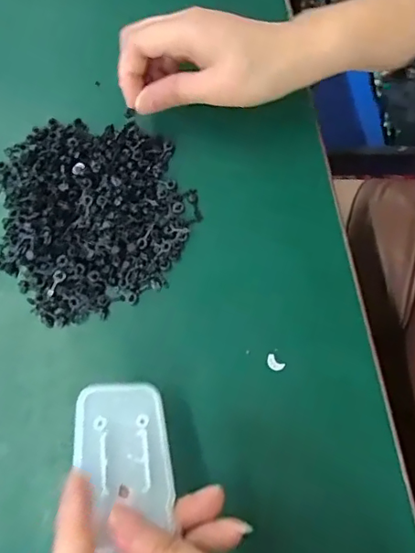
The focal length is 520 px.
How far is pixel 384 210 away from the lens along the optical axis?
1.507 ft

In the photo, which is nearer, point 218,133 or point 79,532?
point 79,532

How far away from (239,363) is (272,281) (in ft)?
0.168

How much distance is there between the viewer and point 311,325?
0.318 metres

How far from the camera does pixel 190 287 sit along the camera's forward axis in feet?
1.064

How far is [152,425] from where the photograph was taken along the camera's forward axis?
27.5 cm

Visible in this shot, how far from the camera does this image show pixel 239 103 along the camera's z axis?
30.6cm

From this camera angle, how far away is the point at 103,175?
1.069 ft

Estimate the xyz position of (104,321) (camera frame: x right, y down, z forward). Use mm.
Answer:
(-61, 24, 322)

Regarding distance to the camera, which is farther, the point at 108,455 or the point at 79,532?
the point at 108,455

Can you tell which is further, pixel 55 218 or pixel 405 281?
pixel 405 281

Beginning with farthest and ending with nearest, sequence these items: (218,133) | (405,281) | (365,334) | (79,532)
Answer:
(405,281) > (218,133) > (365,334) > (79,532)

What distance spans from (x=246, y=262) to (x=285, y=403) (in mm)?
82

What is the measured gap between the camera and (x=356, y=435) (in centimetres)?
30.7

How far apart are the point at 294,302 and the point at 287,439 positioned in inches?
2.90

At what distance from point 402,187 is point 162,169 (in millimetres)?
247

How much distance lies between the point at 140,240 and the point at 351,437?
0.162m

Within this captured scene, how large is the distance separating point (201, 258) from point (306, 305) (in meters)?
0.069

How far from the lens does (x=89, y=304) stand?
0.320 meters

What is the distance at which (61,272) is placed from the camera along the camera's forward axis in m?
0.316

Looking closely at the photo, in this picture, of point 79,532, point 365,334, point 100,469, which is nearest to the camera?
point 79,532

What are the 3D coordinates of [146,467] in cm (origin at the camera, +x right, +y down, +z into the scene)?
(-2.8, 8.5, 26.4)

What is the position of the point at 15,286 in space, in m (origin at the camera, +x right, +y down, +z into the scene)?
(-0.117, 0.004, 0.323)
